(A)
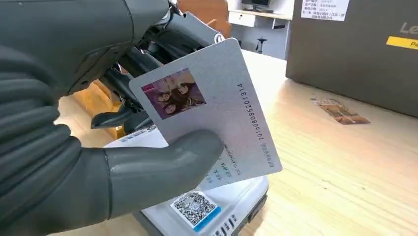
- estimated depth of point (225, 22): 248 mm
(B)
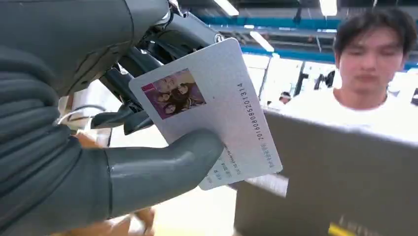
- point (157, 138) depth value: 660 mm
